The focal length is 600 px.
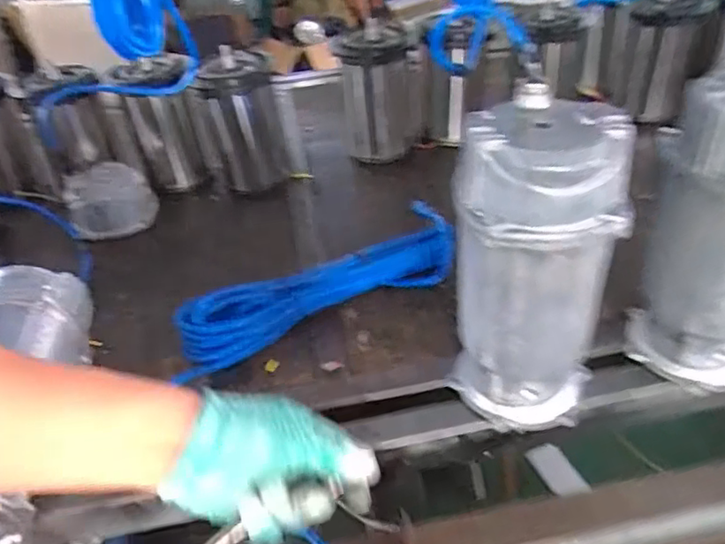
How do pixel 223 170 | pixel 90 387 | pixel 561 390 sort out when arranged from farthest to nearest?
pixel 223 170, pixel 561 390, pixel 90 387

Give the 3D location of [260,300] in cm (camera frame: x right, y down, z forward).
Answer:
(-12.1, 3.4, 71.4)

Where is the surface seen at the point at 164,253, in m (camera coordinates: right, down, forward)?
(-0.301, -0.029, 0.912)

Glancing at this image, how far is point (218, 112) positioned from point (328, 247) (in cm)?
27.2

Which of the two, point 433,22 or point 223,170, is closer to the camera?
point 433,22

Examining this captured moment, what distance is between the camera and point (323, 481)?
41.4 centimetres

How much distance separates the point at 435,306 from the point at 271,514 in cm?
37.7

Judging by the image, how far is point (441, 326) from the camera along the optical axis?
0.71 m

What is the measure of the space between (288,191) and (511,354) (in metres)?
0.58

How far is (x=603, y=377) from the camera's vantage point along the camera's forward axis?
64.0cm

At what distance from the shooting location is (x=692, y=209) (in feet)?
1.72

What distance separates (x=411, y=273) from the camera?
77.5 centimetres

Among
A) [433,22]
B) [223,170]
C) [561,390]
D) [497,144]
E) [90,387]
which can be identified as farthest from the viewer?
[223,170]

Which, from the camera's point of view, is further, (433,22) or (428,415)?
(433,22)

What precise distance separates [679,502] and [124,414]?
0.48 m

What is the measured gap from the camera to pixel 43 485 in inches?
14.18

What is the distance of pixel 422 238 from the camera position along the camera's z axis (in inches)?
31.17

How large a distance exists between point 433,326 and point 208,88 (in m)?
0.49

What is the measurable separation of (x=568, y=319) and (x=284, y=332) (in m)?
0.34

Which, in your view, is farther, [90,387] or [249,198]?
[249,198]

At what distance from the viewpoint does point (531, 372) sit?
54.9cm

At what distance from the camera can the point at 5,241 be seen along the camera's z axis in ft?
3.27

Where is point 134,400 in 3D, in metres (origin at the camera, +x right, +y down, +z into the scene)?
(-0.146, 0.082, 0.383)
